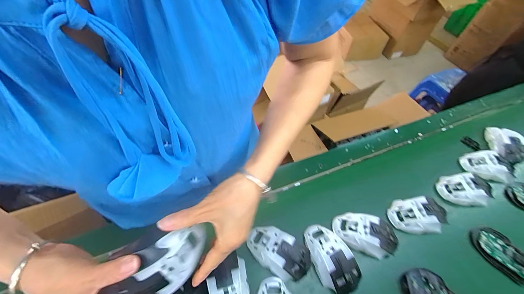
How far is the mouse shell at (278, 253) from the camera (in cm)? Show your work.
Opposite edges: (251, 231), (308, 270)
Real size ≈ 12.0 cm
Size in pixels = √((308 − 251)² + (270 − 231)²) = 69 px
Focal length ≈ 230 px
Depth = focal length × real size ÷ size in pixels = 230 × 12.0 ÷ 69 = 40.0 cm
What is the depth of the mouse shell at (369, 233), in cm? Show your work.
Opposite edges: (332, 219), (397, 245)
Real size ≈ 13.0 cm
Size in pixels = √((397 − 332)² + (245 − 219)²) = 70 px
Depth = focal length × real size ÷ size in pixels = 230 × 13.0 ÷ 70 = 42.7 cm
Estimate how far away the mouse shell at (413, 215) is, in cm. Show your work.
Opposite edges: (387, 217), (446, 214)
Real size ≈ 11.7 cm
Size in pixels = √((446 − 387)² + (217 − 214)²) = 59 px
Depth = focal length × real size ÷ size in pixels = 230 × 11.7 ÷ 59 = 45.6 cm
